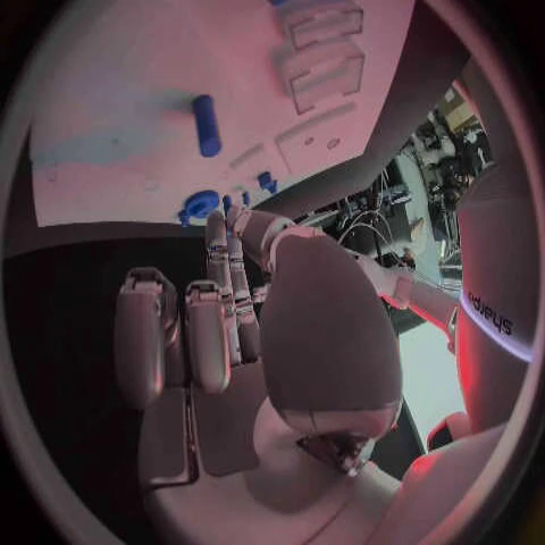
**How far back from the lens is the spot at [189, 125]?**
Approximately 4 inches.

**quick q: the spot at [232, 152] farther from cam than the spot at [136, 225]? (yes/no)**
No.

**How far into the scene is the spot at [148, 207], counting from the camera?**
Approximately 7 inches.

